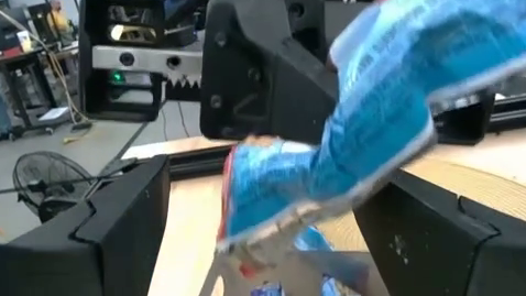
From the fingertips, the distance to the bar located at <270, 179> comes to 2.4cm.
